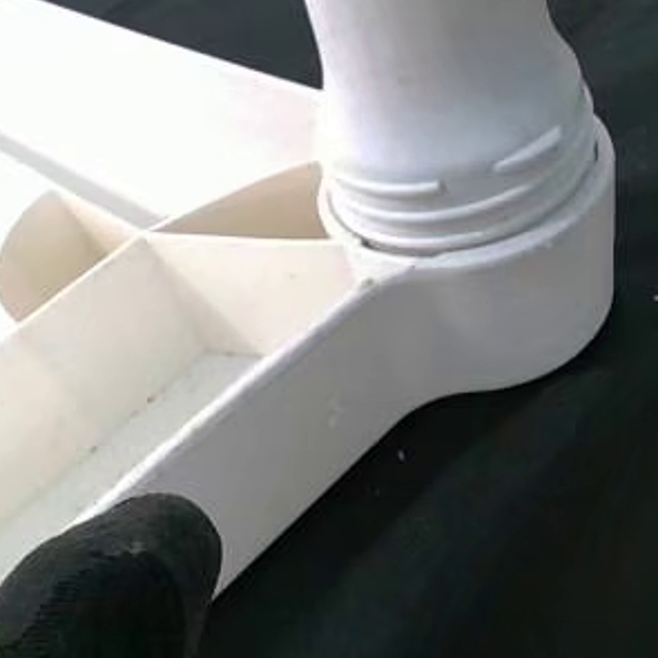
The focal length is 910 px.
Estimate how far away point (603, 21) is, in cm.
31.0
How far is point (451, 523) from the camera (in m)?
0.19
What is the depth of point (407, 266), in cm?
18.5
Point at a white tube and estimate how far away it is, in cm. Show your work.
Position in the image: (460, 126)
Endpoints: (325, 69), (554, 29)
Size in pixels = √((554 − 325)² + (69 − 29)²) = 232 px
Actual size ≈ 4.5 cm
Depth = focal length × actual size / size in pixels = 910 × 4.5 / 232 = 17.7 cm
